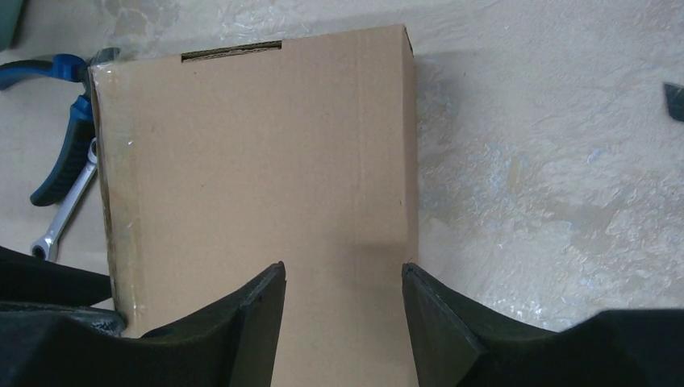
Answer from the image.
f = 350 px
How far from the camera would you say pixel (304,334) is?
18.5 cm
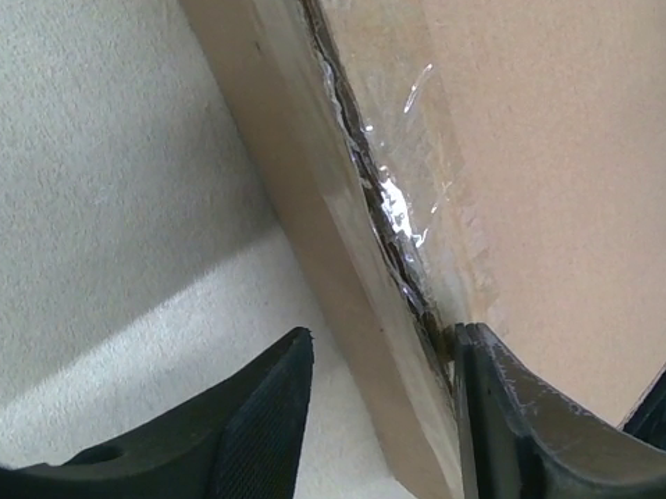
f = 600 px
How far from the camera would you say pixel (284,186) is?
16.3 cm
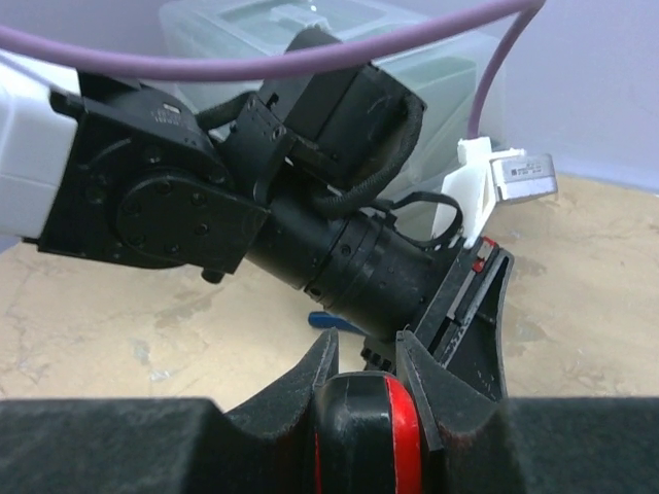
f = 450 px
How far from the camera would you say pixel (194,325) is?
45.2 cm
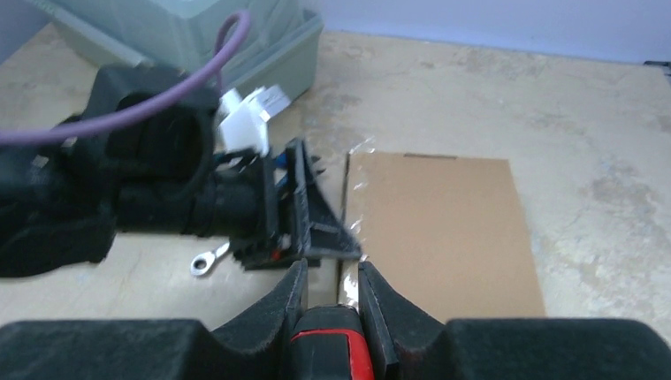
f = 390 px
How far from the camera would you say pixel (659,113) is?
58.4 cm
